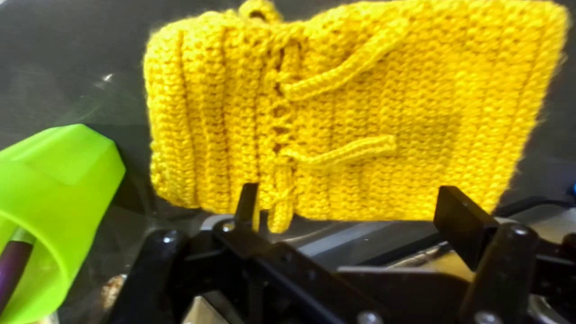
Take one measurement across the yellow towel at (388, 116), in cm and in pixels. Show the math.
Physical size ≈ 23.6 cm
Endpoints: (149, 116), (536, 116)
Size in pixels = 536 - 149 = 387 px
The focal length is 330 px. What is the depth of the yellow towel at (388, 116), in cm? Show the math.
Distance from the camera = focal length * physical size / size in pixels = 330 * 23.6 / 387 = 20.1 cm
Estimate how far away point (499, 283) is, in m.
0.082
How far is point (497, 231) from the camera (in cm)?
11.6
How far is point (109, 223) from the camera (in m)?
0.290
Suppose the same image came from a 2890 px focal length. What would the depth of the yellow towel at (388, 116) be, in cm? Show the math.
Distance from the camera = focal length * physical size / size in pixels = 2890 * 23.6 / 387 = 176.2 cm
